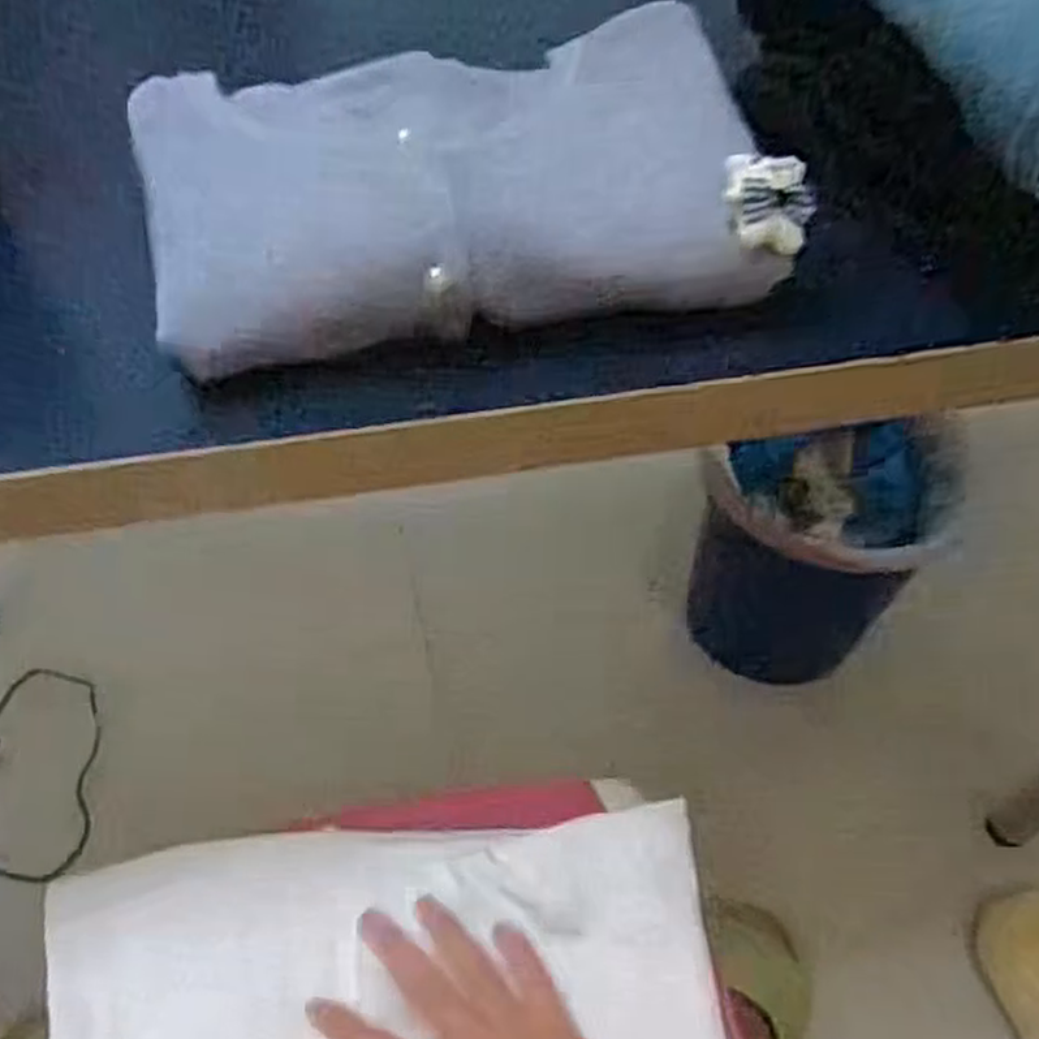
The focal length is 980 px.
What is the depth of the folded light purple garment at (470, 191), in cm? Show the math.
Opposite edges: (149, 257), (803, 165)
Actual size ≈ 26.5 cm
Size in pixels = √((803 - 149)² + (257 - 165)²) = 660 px
Depth = focal length × actual size / size in pixels = 980 × 26.5 / 660 = 39.3 cm
